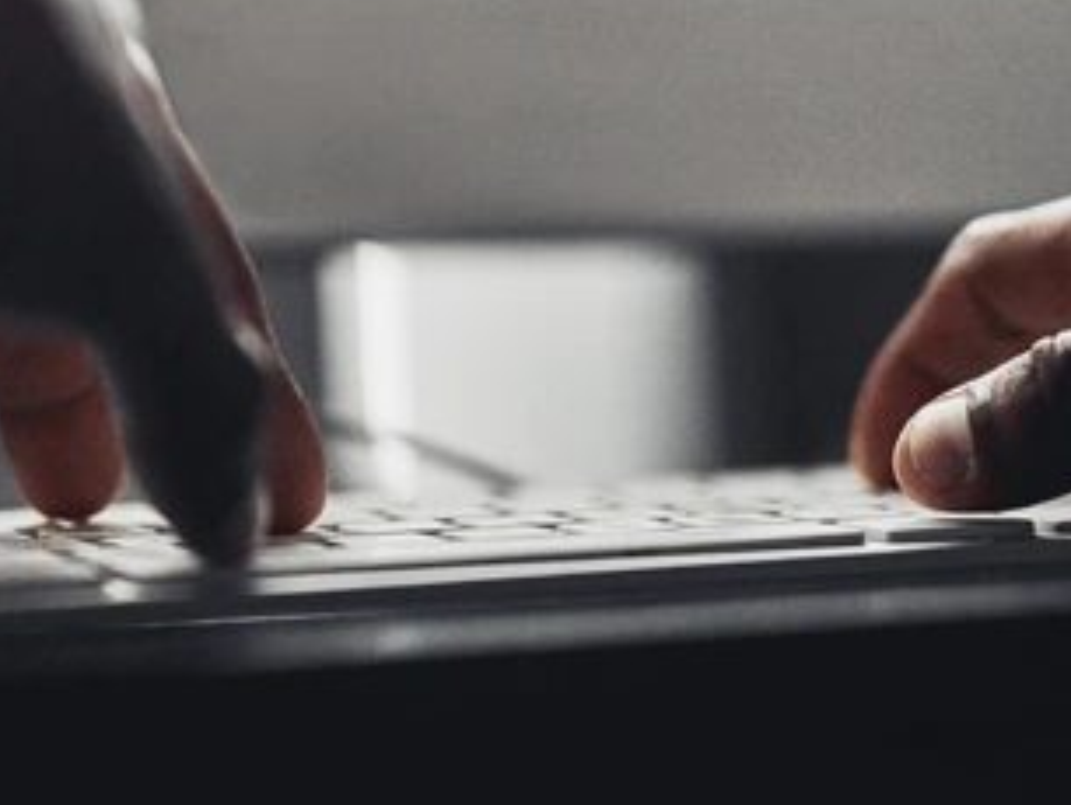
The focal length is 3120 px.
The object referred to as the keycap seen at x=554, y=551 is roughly 10.3 cm long.
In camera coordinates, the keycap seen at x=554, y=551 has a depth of 52.4 cm.
